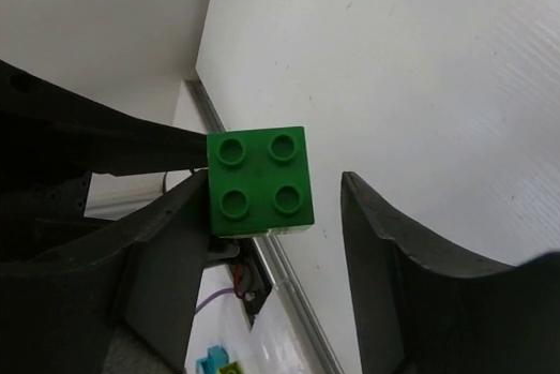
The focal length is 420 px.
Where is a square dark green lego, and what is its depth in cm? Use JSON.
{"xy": [260, 194], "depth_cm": 12.7}
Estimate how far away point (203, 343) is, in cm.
74.7
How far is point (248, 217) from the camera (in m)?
0.13
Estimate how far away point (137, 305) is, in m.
0.07
